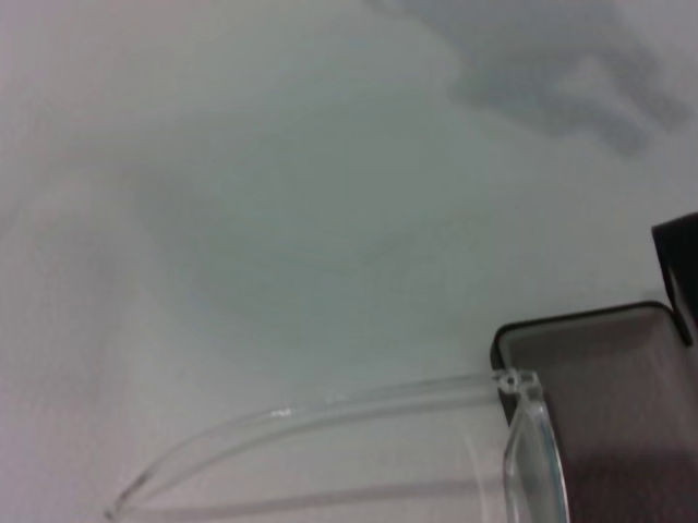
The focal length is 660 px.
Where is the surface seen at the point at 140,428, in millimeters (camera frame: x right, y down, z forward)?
(-73, 56, 224)

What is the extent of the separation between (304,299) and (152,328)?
0.184 feet

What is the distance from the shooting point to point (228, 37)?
11.96 inches

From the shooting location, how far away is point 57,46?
30.8 centimetres

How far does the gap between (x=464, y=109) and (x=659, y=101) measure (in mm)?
81

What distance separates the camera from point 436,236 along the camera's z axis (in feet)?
0.827

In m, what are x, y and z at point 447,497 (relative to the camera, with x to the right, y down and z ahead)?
(0.029, 0.074, 0.210)

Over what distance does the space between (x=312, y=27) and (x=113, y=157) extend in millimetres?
107

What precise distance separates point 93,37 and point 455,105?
0.560 ft

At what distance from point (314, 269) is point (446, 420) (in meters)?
0.073

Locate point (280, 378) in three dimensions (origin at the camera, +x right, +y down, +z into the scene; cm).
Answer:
(-2.6, 4.0, 23.0)

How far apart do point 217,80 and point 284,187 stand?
0.066 meters

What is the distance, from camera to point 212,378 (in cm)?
23.1

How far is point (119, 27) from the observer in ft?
1.021

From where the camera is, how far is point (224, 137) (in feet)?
0.911

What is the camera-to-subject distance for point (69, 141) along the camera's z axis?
0.282 meters

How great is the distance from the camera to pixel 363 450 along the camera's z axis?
0.218 meters

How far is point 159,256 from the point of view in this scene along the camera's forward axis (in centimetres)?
25.3
